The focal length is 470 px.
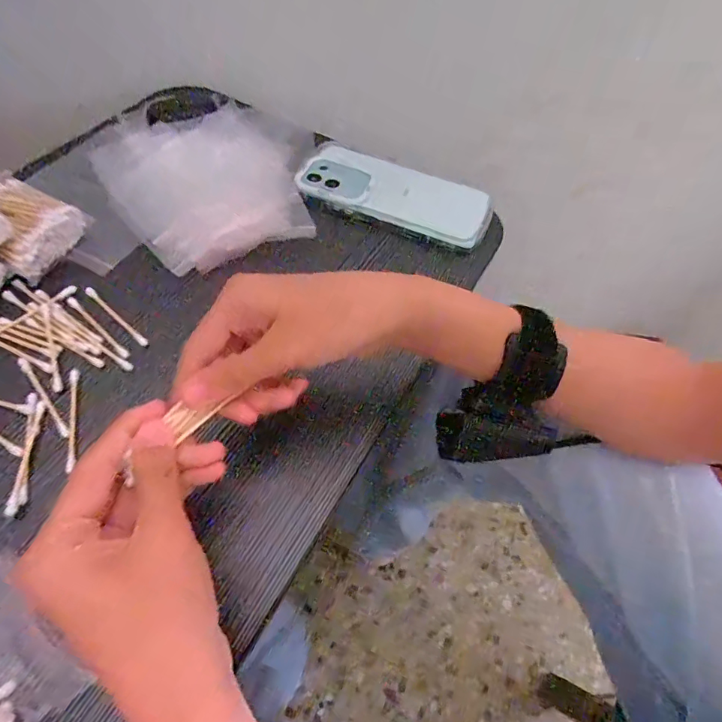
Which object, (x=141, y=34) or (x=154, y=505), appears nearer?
(x=154, y=505)

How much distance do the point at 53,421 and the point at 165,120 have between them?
0.916 ft

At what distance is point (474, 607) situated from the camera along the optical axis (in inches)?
26.87

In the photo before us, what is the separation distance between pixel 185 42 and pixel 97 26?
96 mm

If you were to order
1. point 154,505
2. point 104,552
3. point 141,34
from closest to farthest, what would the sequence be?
1. point 104,552
2. point 154,505
3. point 141,34

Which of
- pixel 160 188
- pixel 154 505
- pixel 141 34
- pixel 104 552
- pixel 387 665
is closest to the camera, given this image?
pixel 104 552

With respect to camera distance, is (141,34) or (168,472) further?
(141,34)

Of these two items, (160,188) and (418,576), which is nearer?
(160,188)

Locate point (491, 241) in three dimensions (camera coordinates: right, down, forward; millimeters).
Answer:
(107, -98, 384)

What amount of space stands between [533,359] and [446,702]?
0.580 meters

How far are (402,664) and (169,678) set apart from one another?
1.884 feet

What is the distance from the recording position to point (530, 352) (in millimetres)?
262

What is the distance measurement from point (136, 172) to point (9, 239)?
0.109 metres

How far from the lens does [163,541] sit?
0.636 feet

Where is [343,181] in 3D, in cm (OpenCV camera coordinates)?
(-1.5, -15.6, 40.4)

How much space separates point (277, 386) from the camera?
248 millimetres

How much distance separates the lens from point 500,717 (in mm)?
620

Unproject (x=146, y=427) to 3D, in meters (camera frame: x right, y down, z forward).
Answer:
(-0.100, 0.031, 0.219)

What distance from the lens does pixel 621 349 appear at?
0.961 feet

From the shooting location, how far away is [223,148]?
1.309 ft

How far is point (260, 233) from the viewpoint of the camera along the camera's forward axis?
0.360 m

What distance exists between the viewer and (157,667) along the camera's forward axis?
16.9cm

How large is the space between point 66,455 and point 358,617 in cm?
53.3
